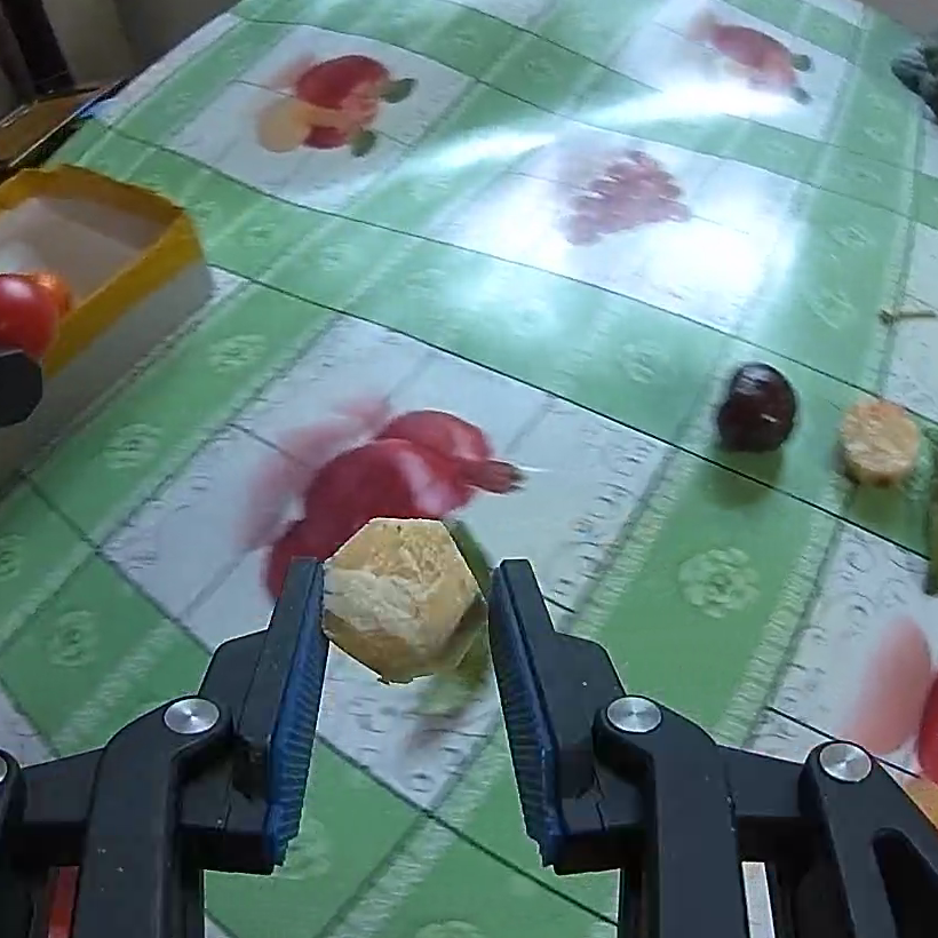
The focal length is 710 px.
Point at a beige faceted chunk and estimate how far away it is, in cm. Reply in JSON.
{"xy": [405, 604], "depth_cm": 11.0}
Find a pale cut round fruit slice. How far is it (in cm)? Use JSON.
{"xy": [876, 429], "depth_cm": 19.0}
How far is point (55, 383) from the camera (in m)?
0.261
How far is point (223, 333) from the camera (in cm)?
29.9
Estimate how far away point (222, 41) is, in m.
0.451
